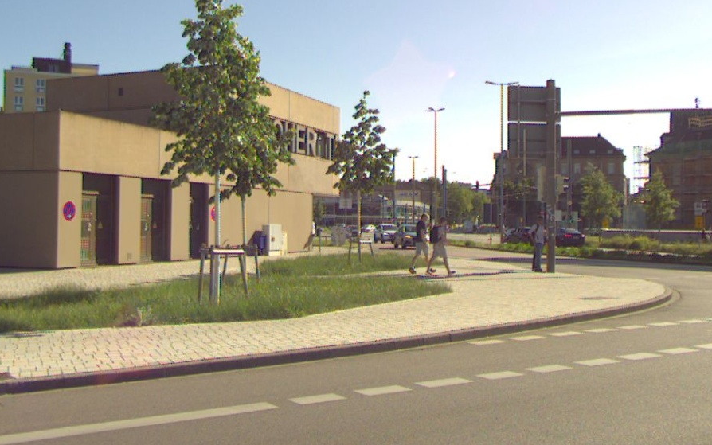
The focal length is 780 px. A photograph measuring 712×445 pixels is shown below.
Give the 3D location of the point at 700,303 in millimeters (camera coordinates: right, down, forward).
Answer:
(6103, 1379, 14451)

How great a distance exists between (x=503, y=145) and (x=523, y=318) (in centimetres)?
1584

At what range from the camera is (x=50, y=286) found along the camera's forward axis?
16.9 m

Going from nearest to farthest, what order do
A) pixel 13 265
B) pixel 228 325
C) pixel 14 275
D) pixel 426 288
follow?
1. pixel 228 325
2. pixel 426 288
3. pixel 14 275
4. pixel 13 265

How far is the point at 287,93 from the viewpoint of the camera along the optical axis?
122 ft

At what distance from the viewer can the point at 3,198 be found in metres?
23.3

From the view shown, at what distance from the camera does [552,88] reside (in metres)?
27.1

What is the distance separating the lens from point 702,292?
55.8 feet

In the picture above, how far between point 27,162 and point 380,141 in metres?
11.2

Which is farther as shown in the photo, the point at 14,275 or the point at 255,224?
the point at 255,224

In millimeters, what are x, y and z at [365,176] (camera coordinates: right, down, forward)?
(293, -1510, 26581)

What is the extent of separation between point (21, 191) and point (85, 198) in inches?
77.2

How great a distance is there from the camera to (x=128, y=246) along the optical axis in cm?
2607

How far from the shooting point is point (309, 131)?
1571 inches

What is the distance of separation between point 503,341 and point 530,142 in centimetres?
1822

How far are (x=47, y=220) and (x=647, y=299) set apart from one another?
16448 mm

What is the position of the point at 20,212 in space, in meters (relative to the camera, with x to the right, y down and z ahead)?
(-10.13, -0.29, 23.05)

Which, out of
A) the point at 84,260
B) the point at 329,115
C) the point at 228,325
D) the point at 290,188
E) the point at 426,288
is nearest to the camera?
the point at 228,325

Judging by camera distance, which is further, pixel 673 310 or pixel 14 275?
pixel 14 275

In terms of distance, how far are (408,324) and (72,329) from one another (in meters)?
4.43

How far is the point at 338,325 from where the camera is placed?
10516mm

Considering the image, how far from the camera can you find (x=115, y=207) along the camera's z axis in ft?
83.2

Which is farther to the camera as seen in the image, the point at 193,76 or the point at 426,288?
the point at 426,288
